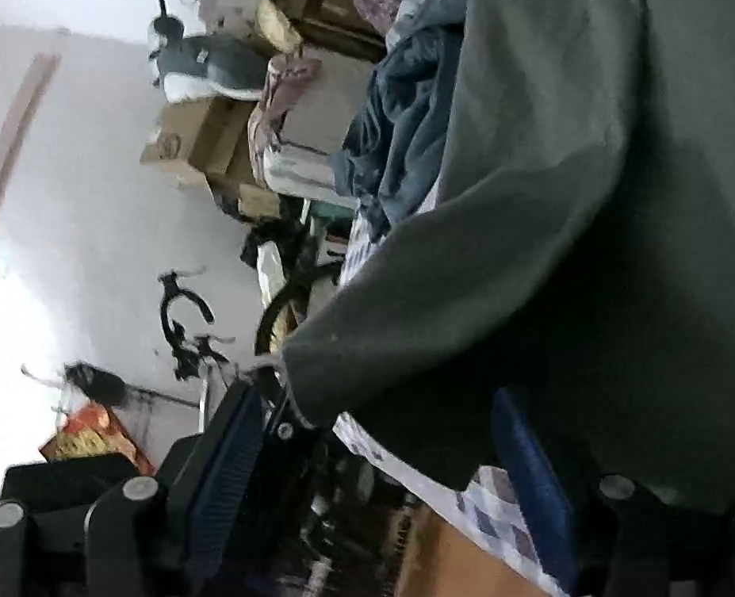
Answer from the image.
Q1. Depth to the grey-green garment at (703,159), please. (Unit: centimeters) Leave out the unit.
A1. 11.7

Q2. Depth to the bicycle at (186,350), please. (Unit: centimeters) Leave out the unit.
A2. 158.9

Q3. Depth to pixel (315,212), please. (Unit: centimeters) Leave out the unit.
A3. 177.8

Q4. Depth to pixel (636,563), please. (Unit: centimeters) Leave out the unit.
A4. 5.8

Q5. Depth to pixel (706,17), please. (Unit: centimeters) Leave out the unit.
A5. 10.9

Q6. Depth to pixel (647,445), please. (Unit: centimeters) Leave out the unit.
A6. 12.7

